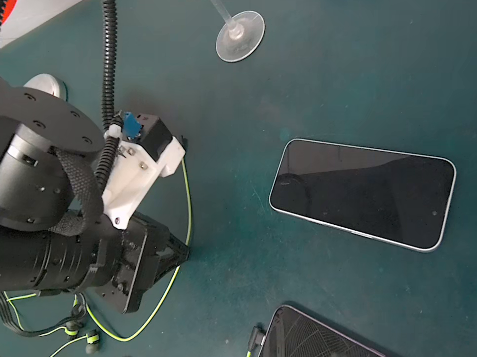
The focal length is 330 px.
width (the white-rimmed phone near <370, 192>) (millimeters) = 72
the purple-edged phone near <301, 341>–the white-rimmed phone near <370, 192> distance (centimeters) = 13.1
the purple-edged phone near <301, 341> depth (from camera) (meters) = 0.274
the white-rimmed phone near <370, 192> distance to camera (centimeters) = 28.5
